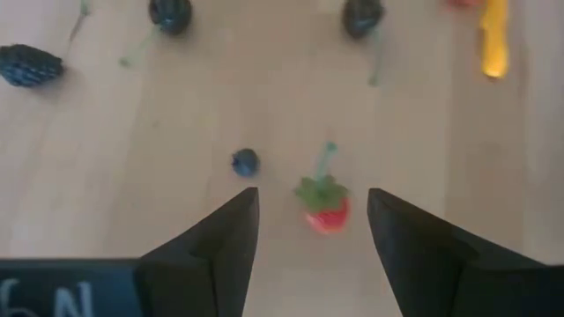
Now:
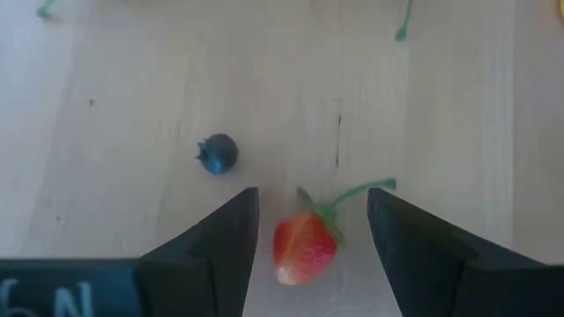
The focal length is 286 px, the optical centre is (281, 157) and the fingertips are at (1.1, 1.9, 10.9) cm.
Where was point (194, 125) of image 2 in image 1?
[228, 142]
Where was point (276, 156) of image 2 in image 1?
[286, 163]
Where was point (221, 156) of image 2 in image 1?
[248, 164]
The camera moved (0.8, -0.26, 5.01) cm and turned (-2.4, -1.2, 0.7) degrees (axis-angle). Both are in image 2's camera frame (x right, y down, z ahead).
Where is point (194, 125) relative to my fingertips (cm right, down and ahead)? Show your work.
In image 1: (228, 142)
Lens distortion: small
Corrected for the turn = (228, 142) rotated by (2.4, 1.2, -0.7) degrees = (234, 131)
Disparity in x = 234 - 194 = 40 px
Pixels from centre = 234 - 281 = -47 px
Depth = (focal length * move right - pixels from centre * move ahead) / disparity = (286 * 0.8 - (-47) * 5.01) / 40 = (228.8 - (-235.47)) / 40 = 464.27 / 40 = 11.6 cm
Right of the camera = (x - centre x) * depth / focal length = (194 - 281) * 11.6 / 286 = -3.5 cm
Down from the camera = (y - centre y) * depth / focal length = (125 - 157) * 11.6 / 286 = -1.3 cm
From the fingertips = (right, down, depth) - fingertips = (-3.5, -1.3, 11.6) - (1.1, 1.9, 10.9) = (-4.6, -3.2, 0.7) cm
Between the fingers? no
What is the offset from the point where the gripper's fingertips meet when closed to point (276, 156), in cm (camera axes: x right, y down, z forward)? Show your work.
In image 1: (286, 163)
Lens distortion: small
Corrected for the turn = (286, 163) rotated by (2.4, 1.2, -0.7) degrees = (292, 151)
Disparity in x = 292 - 276 = 16 px
Pixels from centre = 292 - 281 = 11 px
Depth = (focal length * move right - pixels from centre * move ahead) / disparity = (286 * 0.8 - 11 * 5.01) / 16 = (228.8 - 55.11) / 16 = 173.69 / 16 = 10.9 cm
Right of the camera = (x - centre x) * depth / focal length = (276 - 281) * 10.9 / 286 = -0.2 cm
Down from the camera = (y - centre y) * depth / focal length = (156 - 157) * 10.9 / 286 = 0.0 cm
From the fingertips = (right, down, depth) - fingertips = (-0.2, 0.0, 10.9) - (1.1, 1.9, 10.9) = (-1.3, -1.9, 0.0) cm
Between the fingers? maybe
